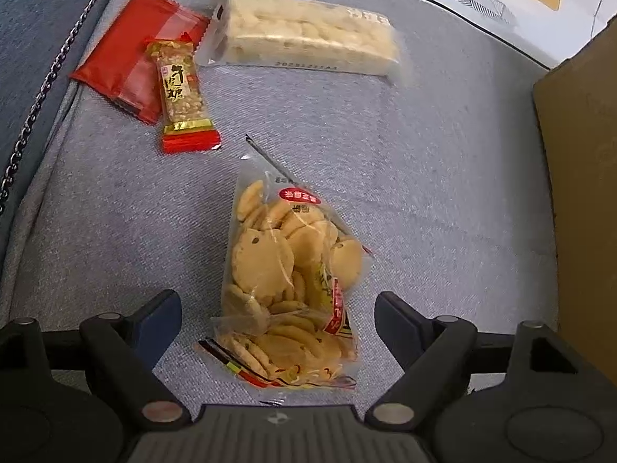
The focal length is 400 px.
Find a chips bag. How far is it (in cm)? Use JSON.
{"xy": [283, 330], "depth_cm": 14.1}
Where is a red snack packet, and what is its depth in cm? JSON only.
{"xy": [119, 70], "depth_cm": 19.3}
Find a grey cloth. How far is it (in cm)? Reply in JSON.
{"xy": [433, 168], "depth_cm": 22.7}
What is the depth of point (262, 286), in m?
0.143
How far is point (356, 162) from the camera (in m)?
0.214
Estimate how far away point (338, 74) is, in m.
0.235
